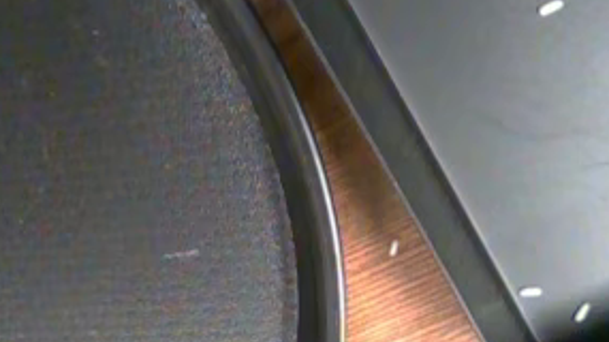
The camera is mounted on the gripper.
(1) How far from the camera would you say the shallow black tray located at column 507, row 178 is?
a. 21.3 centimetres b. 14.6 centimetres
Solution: a
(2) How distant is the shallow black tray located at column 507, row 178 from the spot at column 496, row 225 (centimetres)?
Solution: 1.5 centimetres
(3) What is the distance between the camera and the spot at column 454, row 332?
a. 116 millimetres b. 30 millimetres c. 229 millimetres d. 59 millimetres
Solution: c
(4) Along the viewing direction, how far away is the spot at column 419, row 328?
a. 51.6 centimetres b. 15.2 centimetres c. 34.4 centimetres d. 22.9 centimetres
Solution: d
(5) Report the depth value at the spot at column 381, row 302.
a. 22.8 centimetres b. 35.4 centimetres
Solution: a
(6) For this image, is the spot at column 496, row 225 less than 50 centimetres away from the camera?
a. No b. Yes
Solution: b
